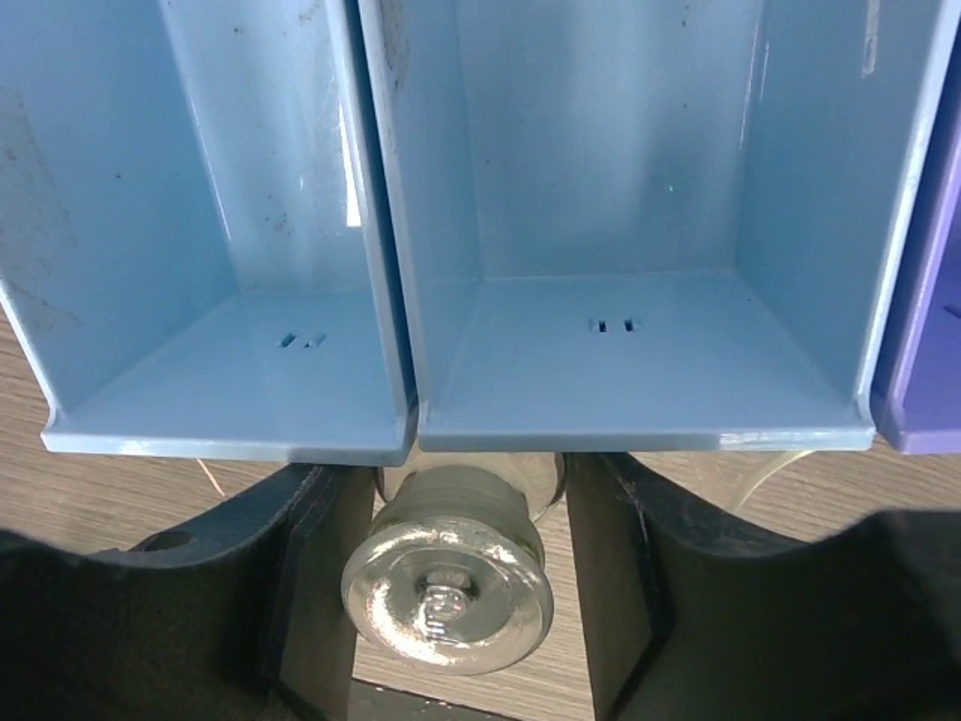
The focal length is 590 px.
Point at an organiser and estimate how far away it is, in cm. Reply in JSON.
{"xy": [652, 199], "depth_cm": 15.0}
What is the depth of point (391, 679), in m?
0.071
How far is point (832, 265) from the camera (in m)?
0.100
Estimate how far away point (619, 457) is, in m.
0.111
